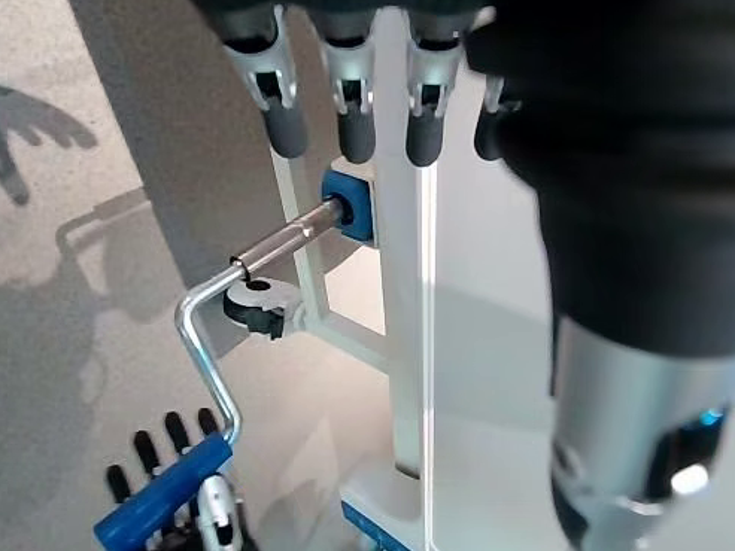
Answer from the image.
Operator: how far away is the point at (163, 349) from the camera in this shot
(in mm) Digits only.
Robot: 690
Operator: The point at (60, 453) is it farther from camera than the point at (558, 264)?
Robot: yes
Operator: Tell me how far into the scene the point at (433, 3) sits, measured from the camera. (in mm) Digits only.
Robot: 67
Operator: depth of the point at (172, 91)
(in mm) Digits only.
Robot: 592
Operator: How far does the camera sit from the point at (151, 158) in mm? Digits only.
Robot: 596
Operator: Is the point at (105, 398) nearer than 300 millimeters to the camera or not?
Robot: no
